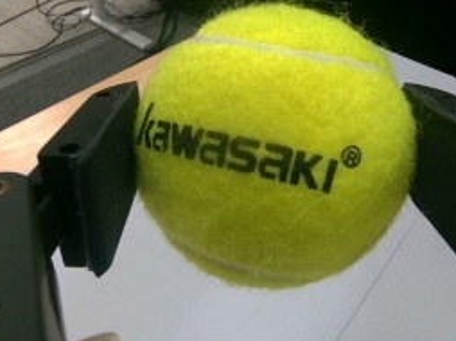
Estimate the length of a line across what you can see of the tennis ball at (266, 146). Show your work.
True span ≈ 6.7 cm
Endpoints: (137, 146), (413, 146)
Span in the image = 413 − 137 = 276 px
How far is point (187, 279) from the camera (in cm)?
29.3
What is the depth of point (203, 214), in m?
0.092
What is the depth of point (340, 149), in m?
0.084
